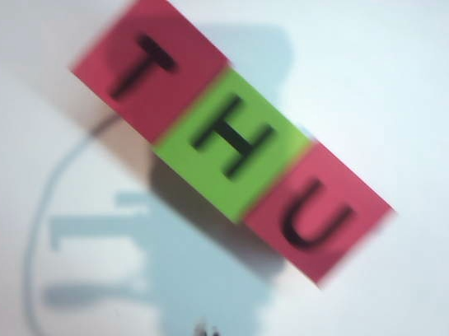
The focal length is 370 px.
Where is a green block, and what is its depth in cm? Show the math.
Pixel: (232, 158)
Edges: (190, 107), (272, 183)
Size in pixels = √((272 - 190)² + (183 - 107)²) = 112 px
Real size ≈ 5.0 cm
Depth = focal length · real size / size in pixels = 370 · 5.0 / 112 = 16.5 cm
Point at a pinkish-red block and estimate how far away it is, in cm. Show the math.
Pixel: (148, 67)
Edges: (112, 106), (190, 23)
Size in pixels = √((190 - 112)² + (106 - 23)²) = 114 px
Real size ≈ 4.9 cm
Depth = focal length · real size / size in pixels = 370 · 4.9 / 114 = 15.9 cm
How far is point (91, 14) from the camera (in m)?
0.207
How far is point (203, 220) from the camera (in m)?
0.221
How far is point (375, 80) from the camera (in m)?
0.216
